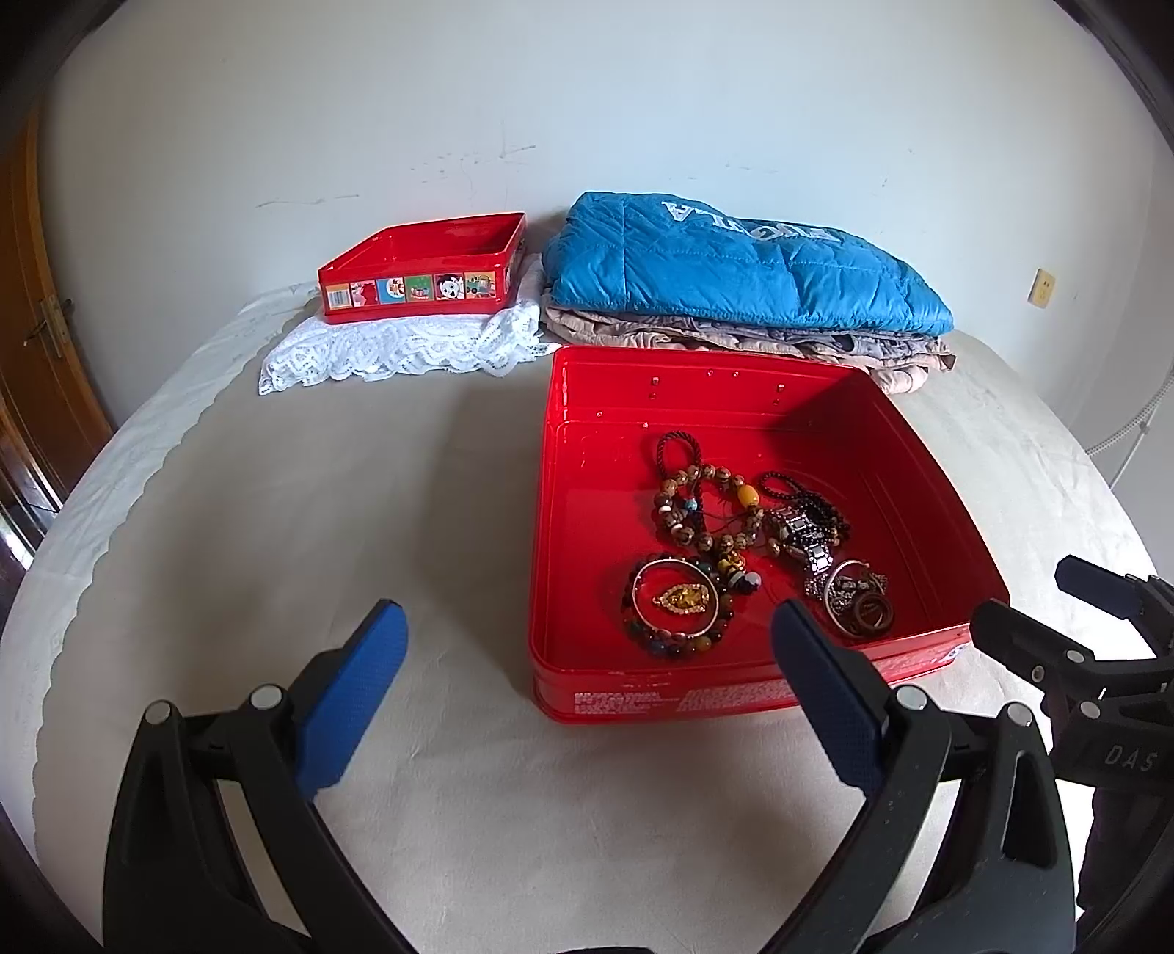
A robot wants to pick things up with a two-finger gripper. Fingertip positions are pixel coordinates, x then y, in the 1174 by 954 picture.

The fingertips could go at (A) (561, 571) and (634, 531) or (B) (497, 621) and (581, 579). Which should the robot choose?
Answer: B

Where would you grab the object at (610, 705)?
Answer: [[500, 644], [576, 598]]

